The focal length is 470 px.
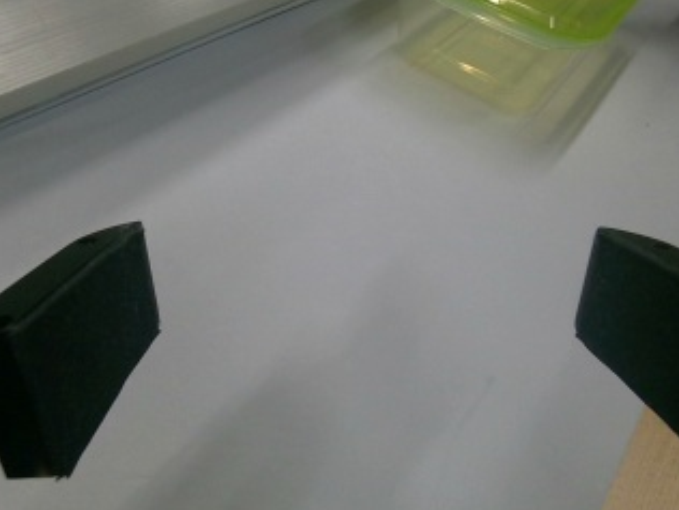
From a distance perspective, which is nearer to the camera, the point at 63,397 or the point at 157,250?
the point at 63,397

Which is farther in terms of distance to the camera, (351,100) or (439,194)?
(351,100)

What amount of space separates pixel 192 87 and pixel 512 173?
15.7cm

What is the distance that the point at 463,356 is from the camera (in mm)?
158

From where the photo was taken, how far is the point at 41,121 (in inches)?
7.62

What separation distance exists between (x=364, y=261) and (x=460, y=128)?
0.100 metres

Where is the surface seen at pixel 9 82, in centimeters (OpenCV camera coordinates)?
(-13.3, -7.0, 18.5)

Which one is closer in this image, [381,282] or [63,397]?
[63,397]

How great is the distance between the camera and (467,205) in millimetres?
201

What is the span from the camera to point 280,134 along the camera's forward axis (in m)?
0.211

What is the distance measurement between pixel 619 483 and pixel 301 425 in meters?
0.097

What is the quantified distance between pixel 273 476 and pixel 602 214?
0.586ft

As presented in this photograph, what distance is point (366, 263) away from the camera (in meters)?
0.175

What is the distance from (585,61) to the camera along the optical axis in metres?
0.285

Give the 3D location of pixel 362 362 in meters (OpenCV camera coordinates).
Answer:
(0.007, 0.035, 0.151)

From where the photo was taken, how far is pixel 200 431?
131mm

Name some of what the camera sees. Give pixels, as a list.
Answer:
- green-lidded container (525, 39)

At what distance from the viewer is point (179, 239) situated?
0.556ft
